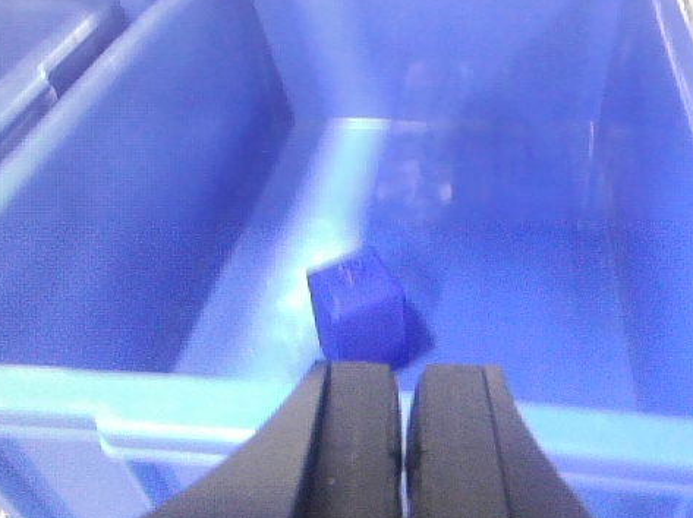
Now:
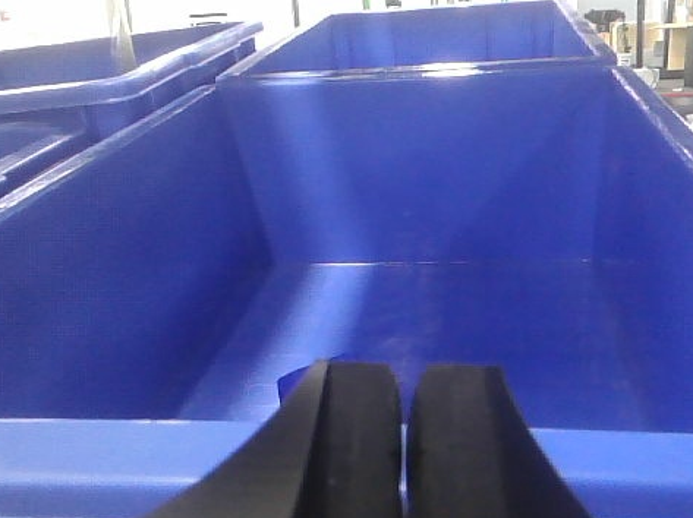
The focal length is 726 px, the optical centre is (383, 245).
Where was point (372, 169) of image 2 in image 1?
[389, 32]
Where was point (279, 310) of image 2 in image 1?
[301, 174]
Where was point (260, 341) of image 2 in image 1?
[285, 207]
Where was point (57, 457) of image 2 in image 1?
[156, 410]
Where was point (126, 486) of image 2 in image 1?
[209, 436]
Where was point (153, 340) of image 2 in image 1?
[192, 215]
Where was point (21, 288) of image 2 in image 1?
[81, 199]
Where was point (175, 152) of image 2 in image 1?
[197, 30]
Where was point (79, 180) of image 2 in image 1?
[117, 85]
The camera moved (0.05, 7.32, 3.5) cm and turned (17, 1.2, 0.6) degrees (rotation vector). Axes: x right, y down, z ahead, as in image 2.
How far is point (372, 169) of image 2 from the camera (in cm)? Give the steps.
In image 1: (389, 32)
Lens distortion: small
Corrected for the turn = (389, 32) rotated by (-17, -1.2, -0.6) degrees = (373, 253)
Disparity in y = 253 - 169 = 84 px
Pixels from centre = 253 - 245 = 8 px
Depth = (focal length * move down - pixels from centre * move ahead) / disparity = (726 * 7.32 - 8 * 3.5) / 84 = (5314.32 - 28) / 84 = 5286.32 / 84 = 62.9 cm
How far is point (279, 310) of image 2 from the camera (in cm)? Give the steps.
In image 1: (301, 174)
Lens distortion: small
Corrected for the turn = (301, 174) rotated by (-17, -1.2, -0.6) degrees = (284, 393)
Disparity in y = 393 - 310 = 83 px
Pixels from centre = 393 - 245 = 148 px
Depth = (focal length * move down - pixels from centre * move ahead) / disparity = (726 * 7.32 - 148 * 3.5) / 83 = (5314.32 - 518) / 83 = 4796.32 / 83 = 57.8 cm
